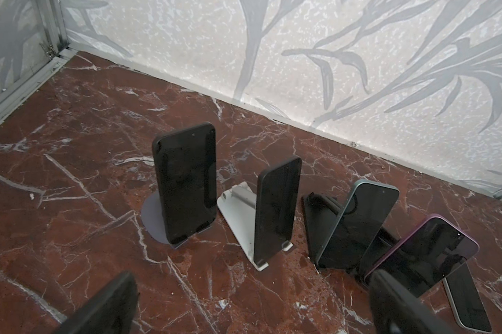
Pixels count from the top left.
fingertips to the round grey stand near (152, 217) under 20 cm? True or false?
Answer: False.
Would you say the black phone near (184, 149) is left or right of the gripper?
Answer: Left.
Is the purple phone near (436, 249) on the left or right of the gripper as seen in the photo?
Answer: Right.
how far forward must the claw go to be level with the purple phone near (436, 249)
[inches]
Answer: 7.0 in.
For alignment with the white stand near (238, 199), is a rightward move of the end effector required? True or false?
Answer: False.
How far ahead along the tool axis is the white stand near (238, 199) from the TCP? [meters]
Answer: 0.252 m.
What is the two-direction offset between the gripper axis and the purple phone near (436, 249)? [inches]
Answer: Right 10.0 in, down 7.1 in.
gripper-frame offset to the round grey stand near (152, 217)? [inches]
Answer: Left 5.5 in, down 6.2 in, forward 8.4 in.
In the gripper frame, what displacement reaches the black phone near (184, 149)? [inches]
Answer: Left 2.8 in, down 1.3 in, forward 6.9 in.
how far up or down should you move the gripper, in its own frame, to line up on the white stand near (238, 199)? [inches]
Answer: Down 6.2 in.
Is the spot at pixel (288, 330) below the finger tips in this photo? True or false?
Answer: True.
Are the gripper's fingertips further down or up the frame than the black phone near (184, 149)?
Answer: Down.
